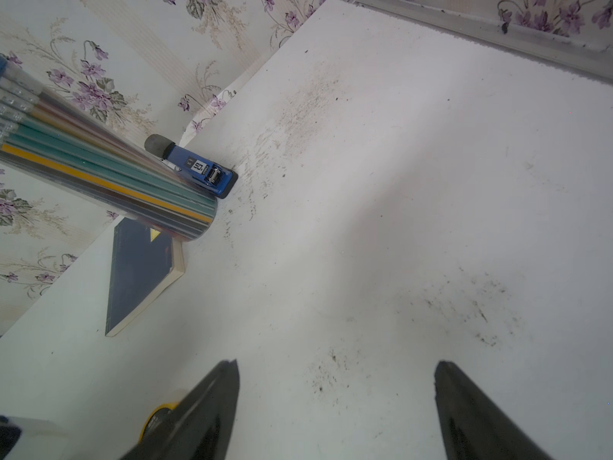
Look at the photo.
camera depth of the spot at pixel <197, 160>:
34.3cm.
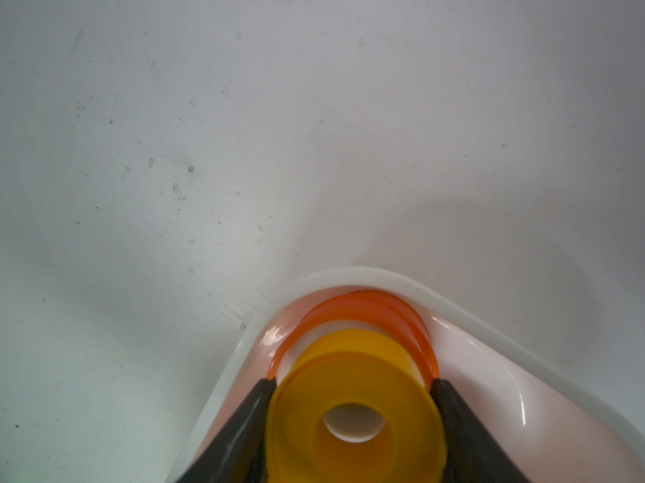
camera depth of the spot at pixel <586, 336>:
13.2cm.
